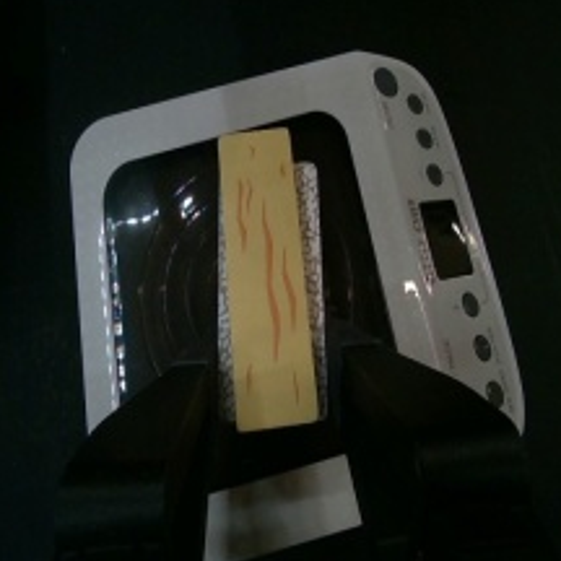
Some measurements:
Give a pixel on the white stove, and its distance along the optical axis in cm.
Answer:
(409, 177), 17 centimeters
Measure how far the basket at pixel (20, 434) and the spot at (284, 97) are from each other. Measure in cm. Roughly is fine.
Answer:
I can't find the basket in this picture.
